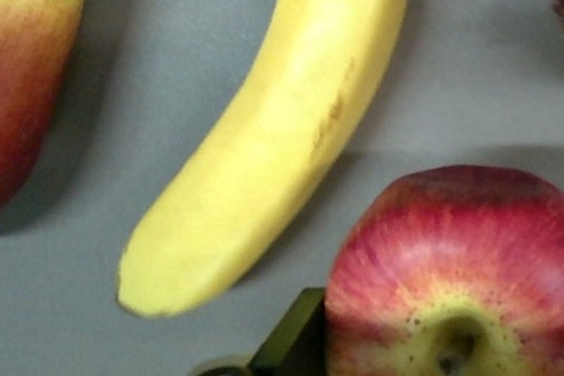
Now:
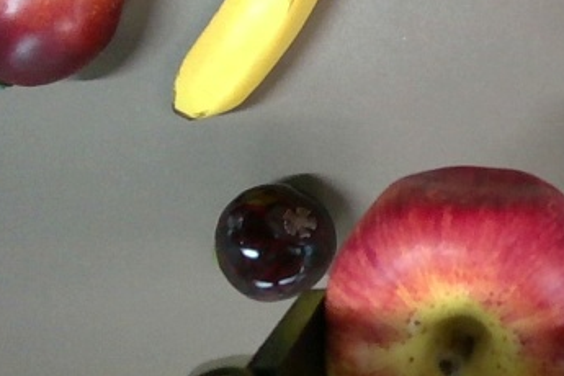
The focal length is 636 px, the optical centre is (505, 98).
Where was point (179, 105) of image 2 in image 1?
[126, 297]
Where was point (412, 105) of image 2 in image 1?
hidden
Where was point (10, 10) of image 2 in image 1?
out of view
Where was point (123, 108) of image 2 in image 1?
[41, 283]
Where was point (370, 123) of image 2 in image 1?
hidden
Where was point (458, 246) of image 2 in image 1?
moved
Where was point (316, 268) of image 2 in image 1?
out of view
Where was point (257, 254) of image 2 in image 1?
out of view
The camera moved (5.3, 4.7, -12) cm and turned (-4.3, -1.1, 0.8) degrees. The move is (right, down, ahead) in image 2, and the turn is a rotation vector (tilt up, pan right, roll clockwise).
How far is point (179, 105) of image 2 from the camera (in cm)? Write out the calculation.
Same point in image 1: (126, 297)
Lens distortion: small
With the camera's turn undone = (126, 297) rotated by (4.3, 1.1, -0.8) degrees = (152, 249)
Shift in y = 249 − 105 = 144 px
Pixels from centre = 249 − 98 = 151 px
Depth = (focal length × move down − pixels from centre × move ahead) ÷ shift = (636 × 4.7 − 151 × (-12)) ÷ 144 = (2989.2 − (-1812)) ÷ 144 = 4801.2 ÷ 144 = 33.3 cm
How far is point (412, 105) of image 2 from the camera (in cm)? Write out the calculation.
Same point in image 1: hidden, so can't triangulate
Depth by eye ≈ 35.1 cm
